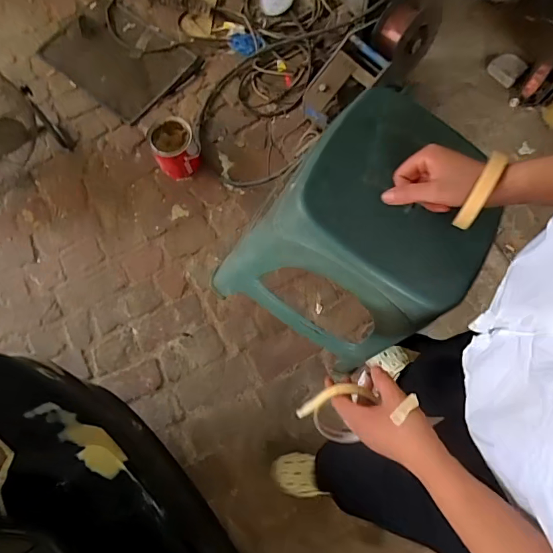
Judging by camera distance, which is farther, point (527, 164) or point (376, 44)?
point (376, 44)

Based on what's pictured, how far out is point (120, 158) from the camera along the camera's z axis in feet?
5.20

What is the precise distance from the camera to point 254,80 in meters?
1.67

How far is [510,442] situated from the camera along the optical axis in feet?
1.03

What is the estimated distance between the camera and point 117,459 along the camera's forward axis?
2.412 feet

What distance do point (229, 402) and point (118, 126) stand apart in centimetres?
108.1

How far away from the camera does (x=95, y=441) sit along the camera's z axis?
0.73 m

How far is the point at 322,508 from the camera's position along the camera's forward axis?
51.50 inches

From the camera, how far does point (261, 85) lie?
166.6 centimetres

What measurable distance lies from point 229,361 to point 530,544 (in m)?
1.11

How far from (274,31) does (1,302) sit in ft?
4.74

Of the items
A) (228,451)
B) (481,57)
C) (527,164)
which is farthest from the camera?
(481,57)

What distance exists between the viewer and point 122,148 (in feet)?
5.20

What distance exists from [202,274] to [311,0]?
4.080ft

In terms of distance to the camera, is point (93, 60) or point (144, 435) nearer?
point (144, 435)

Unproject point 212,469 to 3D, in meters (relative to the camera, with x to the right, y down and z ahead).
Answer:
(-0.195, 0.589, 1.314)

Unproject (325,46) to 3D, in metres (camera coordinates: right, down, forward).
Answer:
(0.192, -0.907, 1.697)

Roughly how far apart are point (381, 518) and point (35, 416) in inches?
25.98

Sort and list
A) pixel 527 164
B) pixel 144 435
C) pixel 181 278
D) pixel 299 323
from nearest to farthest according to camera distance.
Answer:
pixel 527 164 → pixel 299 323 → pixel 144 435 → pixel 181 278

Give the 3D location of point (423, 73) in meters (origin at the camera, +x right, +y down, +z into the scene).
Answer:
(0.559, -0.774, 1.641)

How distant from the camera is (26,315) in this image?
1.46 m

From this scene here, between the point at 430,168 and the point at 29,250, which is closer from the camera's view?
the point at 430,168

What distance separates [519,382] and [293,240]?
0.28m
